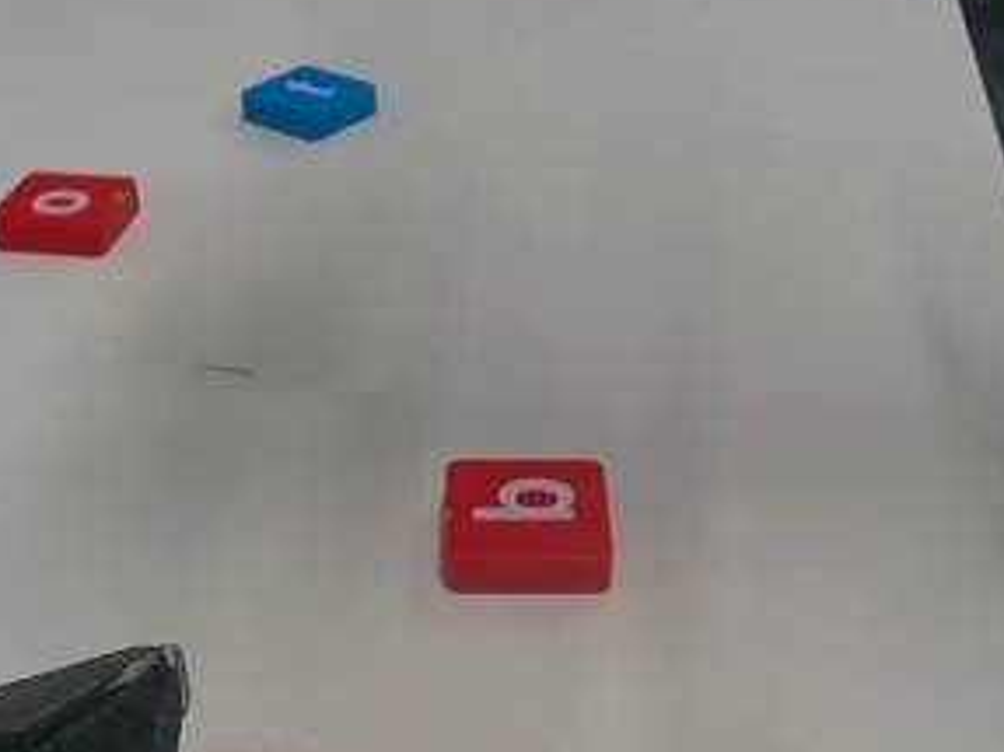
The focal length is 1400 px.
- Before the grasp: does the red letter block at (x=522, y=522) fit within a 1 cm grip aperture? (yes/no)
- No.
